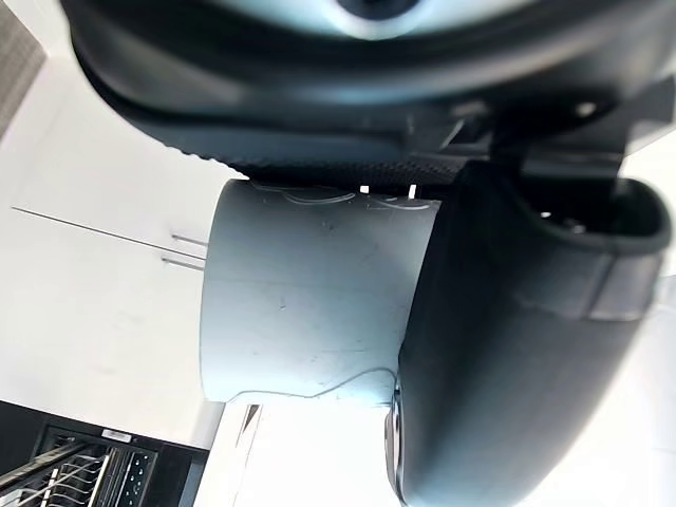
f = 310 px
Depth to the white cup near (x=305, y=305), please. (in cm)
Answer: 8 centimeters
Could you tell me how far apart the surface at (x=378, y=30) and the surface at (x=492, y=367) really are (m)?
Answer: 0.05 meters
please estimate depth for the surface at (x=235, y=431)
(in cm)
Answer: 68 centimeters
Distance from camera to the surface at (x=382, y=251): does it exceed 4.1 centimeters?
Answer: yes
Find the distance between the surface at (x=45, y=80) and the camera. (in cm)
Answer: 79 centimeters
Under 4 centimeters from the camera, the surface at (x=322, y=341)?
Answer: no
